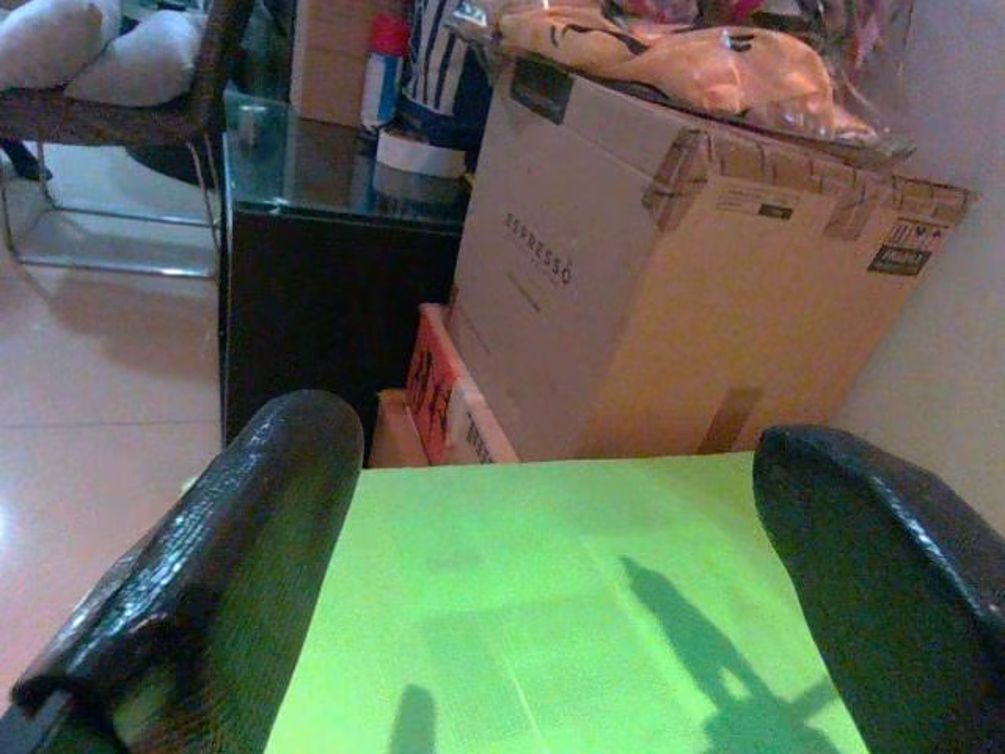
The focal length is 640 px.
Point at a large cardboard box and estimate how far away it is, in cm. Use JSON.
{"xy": [682, 283], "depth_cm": 47.1}
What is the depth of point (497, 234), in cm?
67.6
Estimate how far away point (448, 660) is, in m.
0.319
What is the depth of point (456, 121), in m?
0.959
